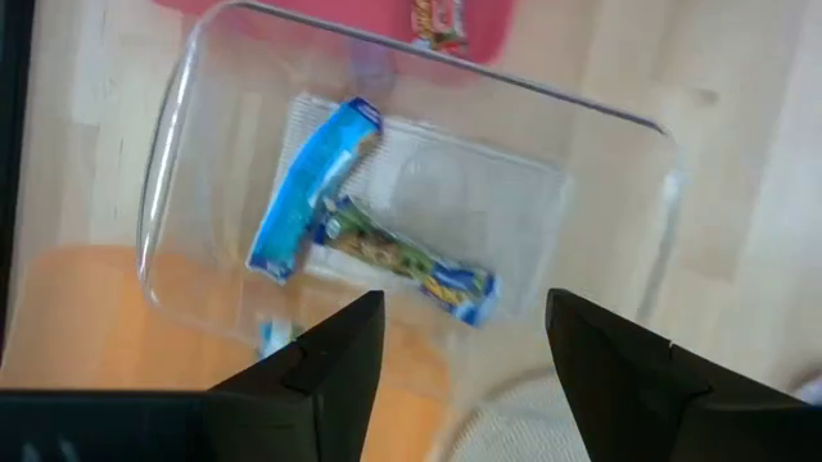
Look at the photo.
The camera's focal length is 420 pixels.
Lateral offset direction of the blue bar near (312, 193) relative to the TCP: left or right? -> left
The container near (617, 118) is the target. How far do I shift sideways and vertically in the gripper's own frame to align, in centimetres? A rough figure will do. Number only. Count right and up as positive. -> [+14, +3]
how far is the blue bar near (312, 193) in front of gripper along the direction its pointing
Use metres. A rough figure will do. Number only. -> 0.16
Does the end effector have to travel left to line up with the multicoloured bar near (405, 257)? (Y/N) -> Y.
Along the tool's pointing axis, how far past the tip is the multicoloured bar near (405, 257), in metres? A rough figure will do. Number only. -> 0.16
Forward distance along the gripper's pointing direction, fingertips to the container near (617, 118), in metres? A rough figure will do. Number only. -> 0.21
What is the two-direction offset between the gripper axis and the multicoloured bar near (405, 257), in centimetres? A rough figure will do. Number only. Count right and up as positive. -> [-2, -5]
